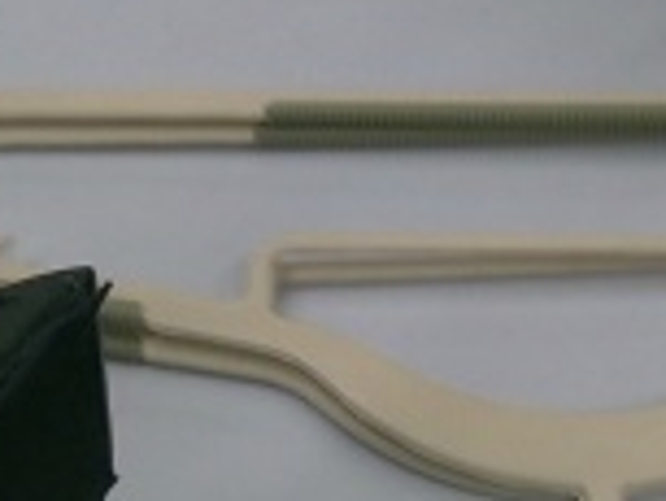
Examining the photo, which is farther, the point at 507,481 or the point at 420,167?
the point at 420,167

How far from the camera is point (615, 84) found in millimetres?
303

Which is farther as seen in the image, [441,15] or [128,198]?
[441,15]

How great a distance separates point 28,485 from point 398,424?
14.0cm

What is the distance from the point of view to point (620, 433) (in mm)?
215

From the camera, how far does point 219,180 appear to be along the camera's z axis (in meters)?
0.27

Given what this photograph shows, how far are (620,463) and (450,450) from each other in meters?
0.04

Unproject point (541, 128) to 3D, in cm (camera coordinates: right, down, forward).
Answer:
(6.3, -3.6, 28.2)

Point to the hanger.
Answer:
(576, 450)

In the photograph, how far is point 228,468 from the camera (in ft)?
0.69

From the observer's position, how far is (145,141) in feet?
0.91

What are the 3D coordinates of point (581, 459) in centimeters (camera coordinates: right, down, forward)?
(5.6, 4.7, 20.9)

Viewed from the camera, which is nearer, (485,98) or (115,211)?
(115,211)

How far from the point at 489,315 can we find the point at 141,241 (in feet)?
0.31

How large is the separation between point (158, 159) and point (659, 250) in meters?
0.14

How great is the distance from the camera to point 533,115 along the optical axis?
11.04 inches

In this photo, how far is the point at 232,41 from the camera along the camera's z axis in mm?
314

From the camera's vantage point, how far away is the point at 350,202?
10.49 inches
